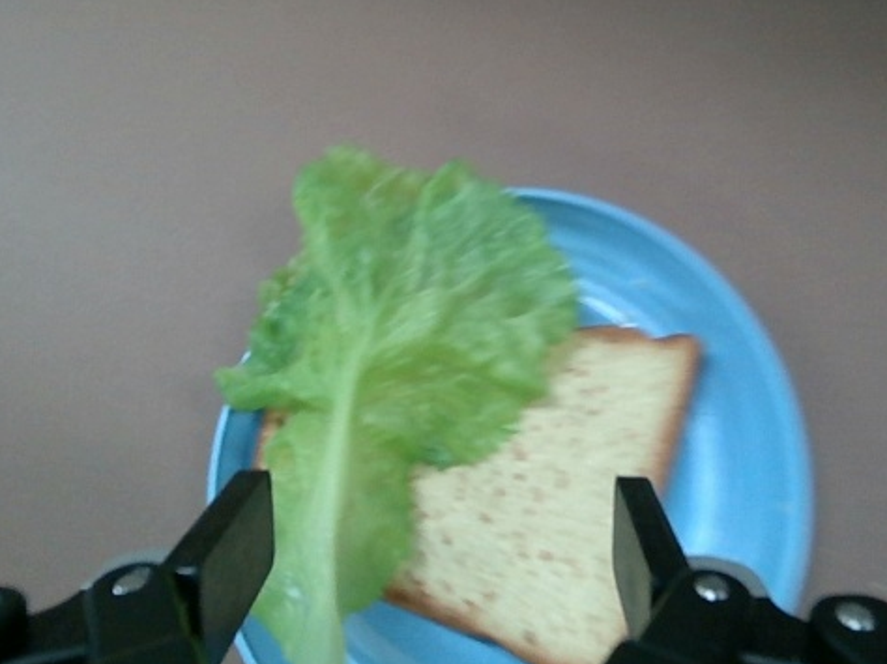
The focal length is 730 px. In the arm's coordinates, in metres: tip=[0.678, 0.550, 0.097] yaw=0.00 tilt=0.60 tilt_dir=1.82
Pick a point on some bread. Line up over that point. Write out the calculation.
Bread: pixel (509, 567)
Going straight down, the gripper lands at: (500, 530)
Error right in the image ≈ 0.003 m
Error up in the image ≈ -0.011 m
Image right, in the arm's axes = (cos(yaw), sin(yaw)) = (cos(0.00), sin(0.00)) = (1.000, 0.000)
Image up, in the arm's axes = (-sin(yaw), cos(yaw)) = (0.000, 1.000)
Move = error right × image right + error up × image up = 0.003 × (1.000, 0.000) + (-0.011) × (0.000, 1.000) = (0.003, -0.011) m
Goal = tip + move = (0.678, 0.550) + (0.003, -0.011) = (0.681, 0.539) m
Distance to move = √(0.003² + (-0.011)²) = 0.011 m
Lined up before moving (within 0.02 m)? 0.011 < 0.02, so yes
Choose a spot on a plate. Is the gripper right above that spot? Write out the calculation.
Plate: pixel (738, 498)
Going straight down, the gripper lands at: (500, 530)
Error right in the image ≈ 0.077 m
Error up in the image ≈ 0.008 m
Image right, in the arm's axes = (cos(yaw), sin(yaw)) = (cos(0.00), sin(0.00)) = (1.000, 0.000)
Image up, in the arm's axes = (-sin(yaw), cos(yaw)) = (0.000, 1.000)
Move = error right × image right + error up × image up = 0.077 × (1.000, 0.000) + 0.008 × (0.000, 1.000) = (0.077, 0.008) m
Goal = tip + move = (0.678, 0.550) + (0.077, 0.008) = (0.755, 0.558) m
Distance to move = √(0.077² + 0.008²) = 0.077 m
Lined up (within 0.02 m)? 0.077 ≥ 0.02, so no
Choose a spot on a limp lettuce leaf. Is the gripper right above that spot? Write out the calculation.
Limp lettuce leaf: pixel (408, 328)
Going straight down, the gripper lands at: (500, 530)
Error right in the image ≈ -0.025 m
Error up in the image ≈ 0.060 m
Image right, in the arm's axes = (cos(yaw), sin(yaw)) = (cos(0.00), sin(0.00)) = (1.000, 0.000)
Image up, in the arm's axes = (-sin(yaw), cos(yaw)) = (0.000, 1.000)
Move = error right × image right + error up × image up = -0.025 × (1.000, 0.000) + 0.060 × (0.000, 1.000) = (-0.025, 0.060) m
Goal = tip + move = (0.678, 0.550) + (-0.025, 0.060) = (0.653, 0.610) m
Distance to move = √((-0.025)² + 0.060²) = 0.065 m
Lined up (within 0.02 m)? 0.065 ≥ 0.02, so no
